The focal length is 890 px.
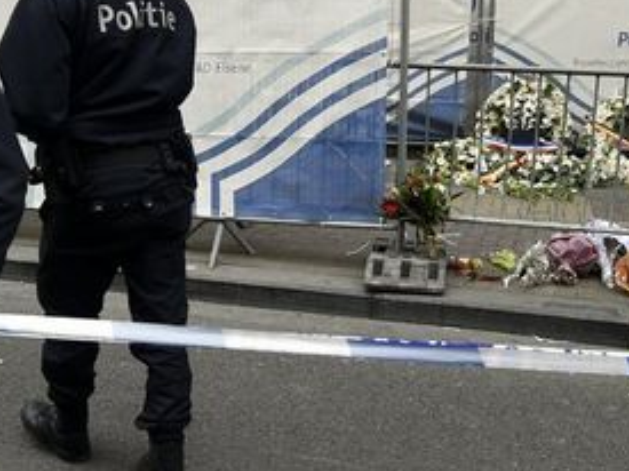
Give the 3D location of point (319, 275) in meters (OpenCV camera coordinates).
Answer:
(0.02, 0.22, 5.18)

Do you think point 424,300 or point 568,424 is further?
point 424,300

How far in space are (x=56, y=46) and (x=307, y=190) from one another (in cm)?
267

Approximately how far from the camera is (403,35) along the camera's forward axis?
4875 mm

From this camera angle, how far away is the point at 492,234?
6.12m

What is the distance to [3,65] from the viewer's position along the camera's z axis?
2642 millimetres

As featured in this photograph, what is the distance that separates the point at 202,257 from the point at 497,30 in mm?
4680

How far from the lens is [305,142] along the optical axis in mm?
5037

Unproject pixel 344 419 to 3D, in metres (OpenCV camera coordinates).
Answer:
(0.11, 0.72, 3.65)

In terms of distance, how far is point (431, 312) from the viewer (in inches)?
189

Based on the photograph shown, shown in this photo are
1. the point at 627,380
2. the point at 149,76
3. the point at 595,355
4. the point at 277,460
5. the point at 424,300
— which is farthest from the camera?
the point at 424,300

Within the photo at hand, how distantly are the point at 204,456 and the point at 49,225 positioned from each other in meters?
1.06

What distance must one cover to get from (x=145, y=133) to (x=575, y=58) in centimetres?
677

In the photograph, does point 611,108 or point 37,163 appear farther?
point 611,108

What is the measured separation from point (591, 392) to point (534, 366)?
188cm

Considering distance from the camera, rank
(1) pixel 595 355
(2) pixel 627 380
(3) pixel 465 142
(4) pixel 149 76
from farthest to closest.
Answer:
(3) pixel 465 142 > (2) pixel 627 380 > (4) pixel 149 76 > (1) pixel 595 355

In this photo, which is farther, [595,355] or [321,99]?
[321,99]

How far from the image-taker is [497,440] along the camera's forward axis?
354 centimetres

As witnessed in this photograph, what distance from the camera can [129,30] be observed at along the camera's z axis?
8.81 feet

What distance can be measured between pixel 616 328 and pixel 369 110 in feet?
5.48

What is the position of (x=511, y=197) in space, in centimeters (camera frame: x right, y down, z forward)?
(135, -27, 629)

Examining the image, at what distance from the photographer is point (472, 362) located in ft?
7.26

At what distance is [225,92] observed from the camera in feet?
16.6
